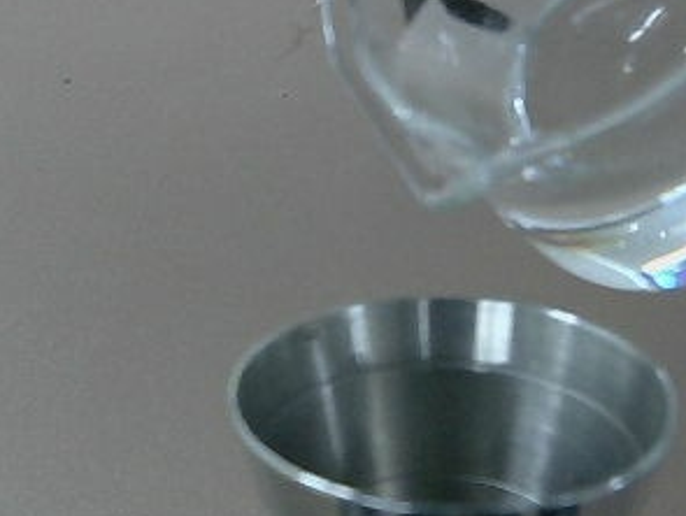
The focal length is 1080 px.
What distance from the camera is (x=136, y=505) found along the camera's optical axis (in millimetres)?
314

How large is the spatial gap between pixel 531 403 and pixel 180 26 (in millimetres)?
378

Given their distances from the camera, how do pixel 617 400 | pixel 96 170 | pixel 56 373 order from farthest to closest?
pixel 96 170
pixel 56 373
pixel 617 400

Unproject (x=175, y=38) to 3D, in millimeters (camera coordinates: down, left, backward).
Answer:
(-97, 74, -471)

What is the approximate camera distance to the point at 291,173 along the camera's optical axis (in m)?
0.404

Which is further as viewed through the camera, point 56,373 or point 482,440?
point 56,373

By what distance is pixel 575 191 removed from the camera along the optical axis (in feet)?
0.417

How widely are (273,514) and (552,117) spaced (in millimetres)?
57

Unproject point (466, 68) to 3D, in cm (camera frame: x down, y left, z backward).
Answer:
(-2.4, -1.5, -13.3)

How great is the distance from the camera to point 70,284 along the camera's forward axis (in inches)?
14.74

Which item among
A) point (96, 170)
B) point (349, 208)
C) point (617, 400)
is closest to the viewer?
point (617, 400)

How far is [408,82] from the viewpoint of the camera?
0.436 feet

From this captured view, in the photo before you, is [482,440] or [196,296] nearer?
[482,440]

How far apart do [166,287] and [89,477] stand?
2.93 inches

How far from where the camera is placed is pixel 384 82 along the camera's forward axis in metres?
0.133

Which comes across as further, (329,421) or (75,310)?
(75,310)

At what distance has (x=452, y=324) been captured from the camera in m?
0.136

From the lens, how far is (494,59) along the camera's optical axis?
0.133 meters

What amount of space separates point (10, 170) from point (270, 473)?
0.340 m

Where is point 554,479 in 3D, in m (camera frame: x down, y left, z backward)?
(0.026, -0.025, -0.130)

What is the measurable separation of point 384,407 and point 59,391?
229 mm

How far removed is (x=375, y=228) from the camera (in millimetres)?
380

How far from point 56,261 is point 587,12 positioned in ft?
0.935
